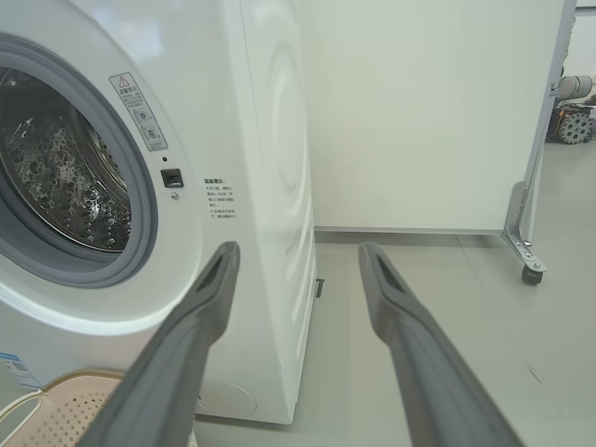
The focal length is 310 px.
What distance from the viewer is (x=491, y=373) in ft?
2.02

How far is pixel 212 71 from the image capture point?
0.28 m

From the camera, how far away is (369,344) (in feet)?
2.33

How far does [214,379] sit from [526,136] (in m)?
0.98

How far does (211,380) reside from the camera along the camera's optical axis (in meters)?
0.48

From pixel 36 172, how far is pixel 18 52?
309 mm

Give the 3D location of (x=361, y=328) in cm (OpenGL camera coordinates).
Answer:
(15.8, -26.5, -75.9)

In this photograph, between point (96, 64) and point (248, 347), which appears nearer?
point (96, 64)

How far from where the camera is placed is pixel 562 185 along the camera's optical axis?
1463 mm

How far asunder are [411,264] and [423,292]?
136 millimetres

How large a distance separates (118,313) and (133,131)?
0.29 metres

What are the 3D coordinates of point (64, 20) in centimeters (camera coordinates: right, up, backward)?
(-23.0, 19.9, -28.9)

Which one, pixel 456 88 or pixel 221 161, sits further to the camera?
pixel 456 88

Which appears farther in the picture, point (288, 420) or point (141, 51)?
point (288, 420)

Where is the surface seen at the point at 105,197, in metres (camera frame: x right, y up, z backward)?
(-0.442, 0.060, -0.671)

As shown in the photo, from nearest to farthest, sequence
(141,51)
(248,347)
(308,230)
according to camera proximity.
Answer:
(141,51) → (248,347) → (308,230)

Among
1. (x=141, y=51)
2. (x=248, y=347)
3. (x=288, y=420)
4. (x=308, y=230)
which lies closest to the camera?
(x=141, y=51)

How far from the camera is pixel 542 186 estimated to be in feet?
4.76

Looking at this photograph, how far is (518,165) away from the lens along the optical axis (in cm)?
88.7

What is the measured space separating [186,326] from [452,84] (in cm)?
94.6

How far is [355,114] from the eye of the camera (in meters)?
0.89

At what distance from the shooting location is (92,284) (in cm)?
43.7

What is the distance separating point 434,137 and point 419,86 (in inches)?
5.66
